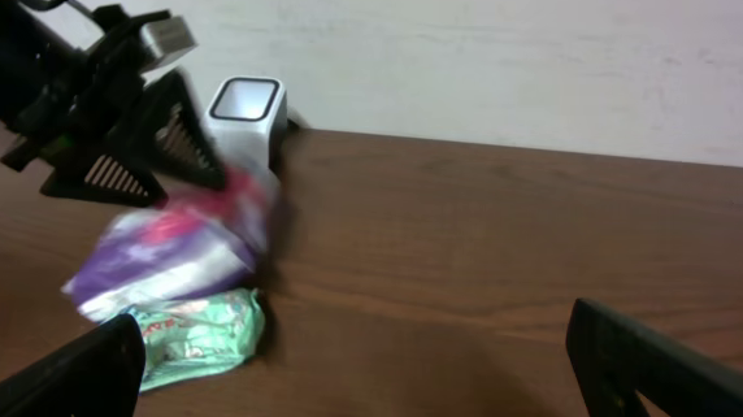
The gripper needs to line up with the green packet; what side-to-side move does that take?
Options: 3.5 inches left | 3.5 inches right
3.5 inches left
Would the hand remain short of the green packet following a 9 inches forward move along its axis?
Options: Yes | No
No
